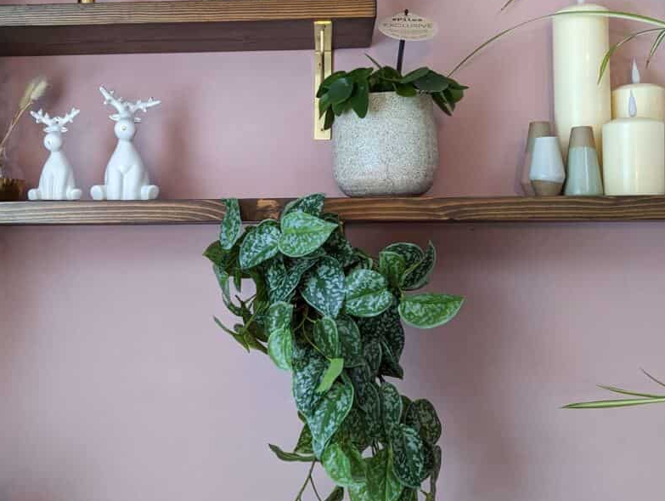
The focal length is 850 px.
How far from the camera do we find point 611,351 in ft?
4.72

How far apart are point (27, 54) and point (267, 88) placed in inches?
16.5

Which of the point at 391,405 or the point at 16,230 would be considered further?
the point at 16,230

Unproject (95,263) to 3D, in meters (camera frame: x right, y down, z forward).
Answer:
(-0.40, 0.02, 1.41)

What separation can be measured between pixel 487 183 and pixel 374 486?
21.7 inches

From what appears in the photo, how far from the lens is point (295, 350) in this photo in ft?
3.76

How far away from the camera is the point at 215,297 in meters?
1.42

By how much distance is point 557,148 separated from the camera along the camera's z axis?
1348 millimetres

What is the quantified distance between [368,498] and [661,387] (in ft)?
1.88

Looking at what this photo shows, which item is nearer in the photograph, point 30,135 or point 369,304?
point 369,304

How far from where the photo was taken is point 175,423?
1.42 m

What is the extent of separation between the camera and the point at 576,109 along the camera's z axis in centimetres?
139

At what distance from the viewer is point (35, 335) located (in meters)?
1.41

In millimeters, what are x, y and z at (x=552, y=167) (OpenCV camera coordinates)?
(328, -126, 1335)

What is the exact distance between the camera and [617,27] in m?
1.47

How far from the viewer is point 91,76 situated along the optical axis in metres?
1.42

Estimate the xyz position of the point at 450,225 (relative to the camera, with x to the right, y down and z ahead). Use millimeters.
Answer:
(188, -41, 1420)

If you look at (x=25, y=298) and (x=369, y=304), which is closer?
(x=369, y=304)

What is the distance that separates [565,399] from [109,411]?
29.2 inches

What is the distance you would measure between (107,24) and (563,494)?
1.03 metres

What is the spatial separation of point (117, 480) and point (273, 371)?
1.04 ft
